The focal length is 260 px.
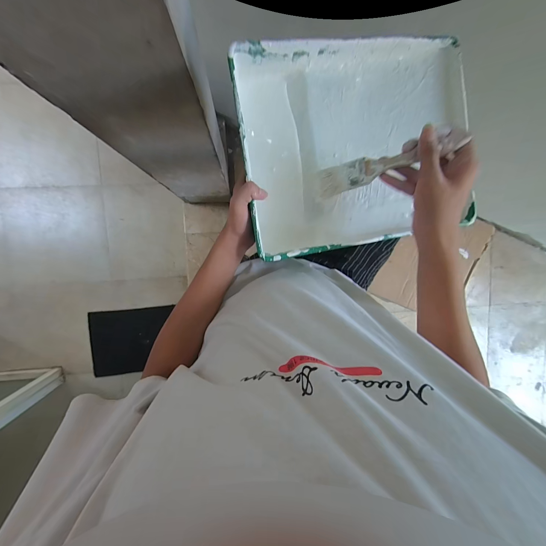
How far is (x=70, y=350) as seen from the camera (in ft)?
5.835

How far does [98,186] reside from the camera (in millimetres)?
1647

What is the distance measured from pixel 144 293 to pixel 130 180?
0.739 m

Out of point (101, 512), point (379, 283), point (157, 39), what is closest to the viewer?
point (101, 512)

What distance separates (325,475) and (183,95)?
1.698 feet

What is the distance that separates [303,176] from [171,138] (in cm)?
37.5

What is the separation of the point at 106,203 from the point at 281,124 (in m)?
1.660

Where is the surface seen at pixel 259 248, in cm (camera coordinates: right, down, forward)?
(-1.9, -3.5, 37.0)

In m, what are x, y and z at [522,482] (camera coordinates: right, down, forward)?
(0.130, 0.109, 0.138)

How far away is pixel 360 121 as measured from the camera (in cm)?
40.7

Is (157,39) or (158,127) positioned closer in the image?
(157,39)

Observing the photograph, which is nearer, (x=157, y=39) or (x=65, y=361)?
(x=157, y=39)

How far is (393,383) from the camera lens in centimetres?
19.8

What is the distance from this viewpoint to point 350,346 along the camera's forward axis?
0.778 feet

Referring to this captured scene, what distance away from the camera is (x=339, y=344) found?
0.790 ft

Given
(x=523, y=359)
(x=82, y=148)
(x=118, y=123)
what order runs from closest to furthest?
(x=118, y=123)
(x=523, y=359)
(x=82, y=148)

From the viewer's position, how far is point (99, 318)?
5.786ft

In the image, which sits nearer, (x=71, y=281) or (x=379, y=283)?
(x=379, y=283)

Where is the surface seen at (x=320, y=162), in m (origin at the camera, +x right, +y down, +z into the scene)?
(0.075, -0.173, 0.414)

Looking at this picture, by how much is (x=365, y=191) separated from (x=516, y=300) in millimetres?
1269

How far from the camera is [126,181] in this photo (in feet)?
5.374

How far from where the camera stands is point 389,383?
0.650 feet

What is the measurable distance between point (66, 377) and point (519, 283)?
2647mm
